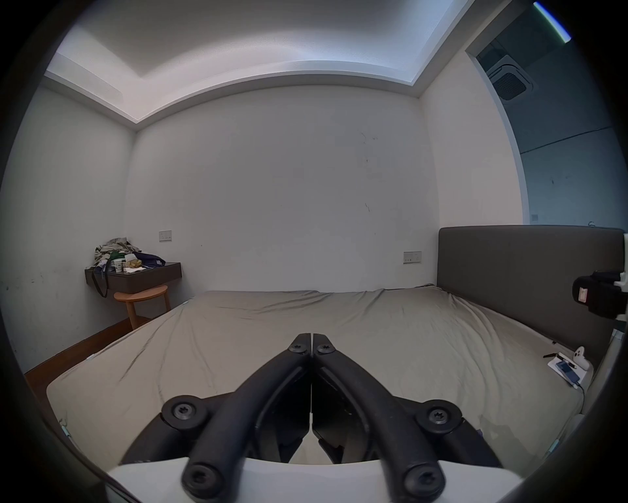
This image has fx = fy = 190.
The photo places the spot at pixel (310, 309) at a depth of 4ft.
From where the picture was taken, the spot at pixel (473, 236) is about 3ft away.
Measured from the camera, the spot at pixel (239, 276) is 5ft away.
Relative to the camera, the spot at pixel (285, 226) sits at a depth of 5ft.
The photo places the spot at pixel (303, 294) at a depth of 4ft.
